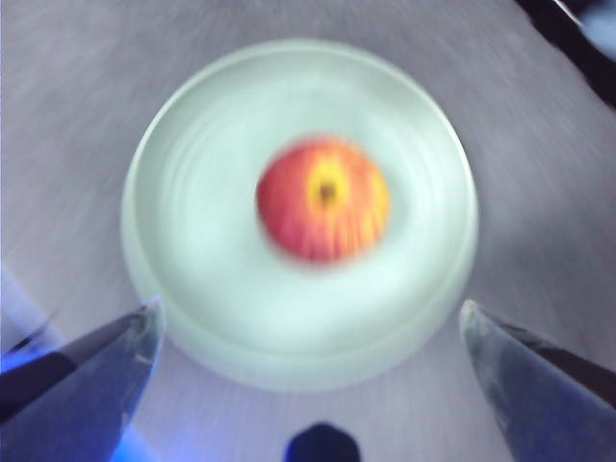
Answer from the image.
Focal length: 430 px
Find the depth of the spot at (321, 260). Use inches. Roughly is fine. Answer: Roughly 9 in from the viewpoint.
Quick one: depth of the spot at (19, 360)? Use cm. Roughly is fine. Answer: 26 cm from the camera.
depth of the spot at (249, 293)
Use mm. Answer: Somewhere near 265 mm.
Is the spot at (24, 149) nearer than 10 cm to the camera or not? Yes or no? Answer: No
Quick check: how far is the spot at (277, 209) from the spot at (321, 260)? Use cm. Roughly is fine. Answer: 3 cm or so.
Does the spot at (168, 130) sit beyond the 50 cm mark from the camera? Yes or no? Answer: No
